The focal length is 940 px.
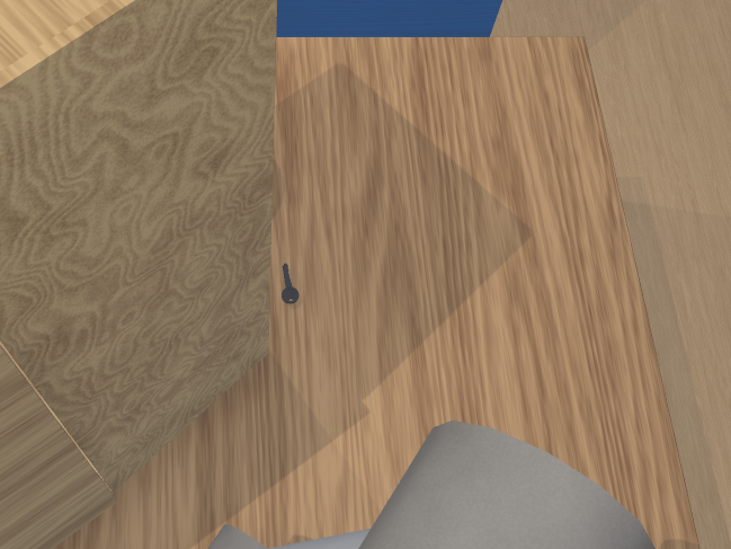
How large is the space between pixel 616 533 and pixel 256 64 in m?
0.35

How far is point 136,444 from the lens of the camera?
86.5cm

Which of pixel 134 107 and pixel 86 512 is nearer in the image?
pixel 134 107

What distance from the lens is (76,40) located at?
1.255ft

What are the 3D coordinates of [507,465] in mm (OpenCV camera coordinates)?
(36, 49, 239)

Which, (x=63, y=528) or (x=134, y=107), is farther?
(x=63, y=528)

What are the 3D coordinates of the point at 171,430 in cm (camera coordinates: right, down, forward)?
(-18.8, 15.1, 92.0)

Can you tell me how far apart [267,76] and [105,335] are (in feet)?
0.70

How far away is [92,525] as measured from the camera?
90.7cm

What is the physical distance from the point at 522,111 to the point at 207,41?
74.7 cm

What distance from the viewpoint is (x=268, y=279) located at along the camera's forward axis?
809 millimetres

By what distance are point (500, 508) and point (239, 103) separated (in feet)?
1.16

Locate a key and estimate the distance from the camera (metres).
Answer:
(288, 288), 1.021 metres

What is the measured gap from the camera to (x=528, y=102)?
45.52 inches

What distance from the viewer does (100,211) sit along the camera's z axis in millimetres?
501

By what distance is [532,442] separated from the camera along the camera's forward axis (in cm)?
98.3

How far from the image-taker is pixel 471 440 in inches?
9.79
